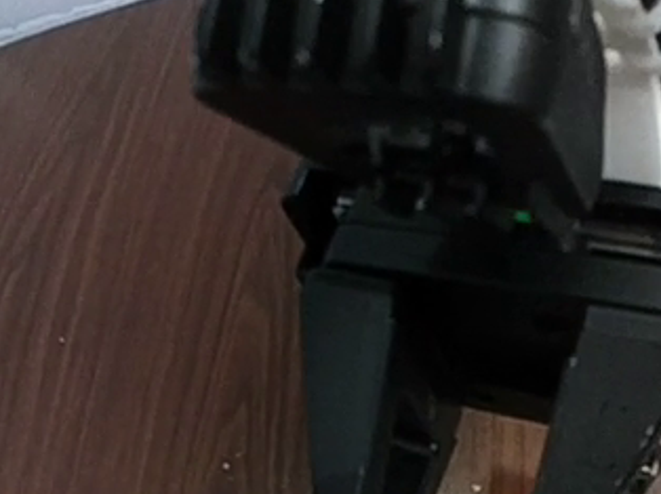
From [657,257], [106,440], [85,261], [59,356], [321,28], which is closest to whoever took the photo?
[321,28]

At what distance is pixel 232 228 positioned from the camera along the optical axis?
0.415 metres

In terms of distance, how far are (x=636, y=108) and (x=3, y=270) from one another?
46.0 cm

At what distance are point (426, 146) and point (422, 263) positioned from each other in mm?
59

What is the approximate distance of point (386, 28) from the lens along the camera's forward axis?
56 millimetres

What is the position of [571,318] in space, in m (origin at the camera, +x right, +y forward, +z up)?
(0.042, 0.118, -0.012)

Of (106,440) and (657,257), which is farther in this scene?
(106,440)

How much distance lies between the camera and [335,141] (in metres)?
0.072

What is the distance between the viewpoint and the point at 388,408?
0.400 feet

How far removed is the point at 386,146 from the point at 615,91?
0.053 meters

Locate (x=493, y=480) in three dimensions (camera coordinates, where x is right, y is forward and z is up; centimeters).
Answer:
(6.9, 28.4, -9.9)

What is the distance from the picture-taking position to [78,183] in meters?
0.493

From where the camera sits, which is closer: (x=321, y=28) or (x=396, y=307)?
(x=321, y=28)

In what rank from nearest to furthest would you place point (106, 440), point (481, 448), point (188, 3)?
point (481, 448), point (106, 440), point (188, 3)

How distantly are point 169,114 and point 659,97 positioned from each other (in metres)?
0.437

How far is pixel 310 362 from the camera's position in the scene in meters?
0.127

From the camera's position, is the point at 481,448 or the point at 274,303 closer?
the point at 481,448

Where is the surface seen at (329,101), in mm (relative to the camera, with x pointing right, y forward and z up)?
(0, 63, 13)

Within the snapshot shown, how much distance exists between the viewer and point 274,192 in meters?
0.421

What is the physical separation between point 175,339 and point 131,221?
104 mm

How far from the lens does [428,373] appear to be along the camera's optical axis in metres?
0.135

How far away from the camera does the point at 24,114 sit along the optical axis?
1.908 feet
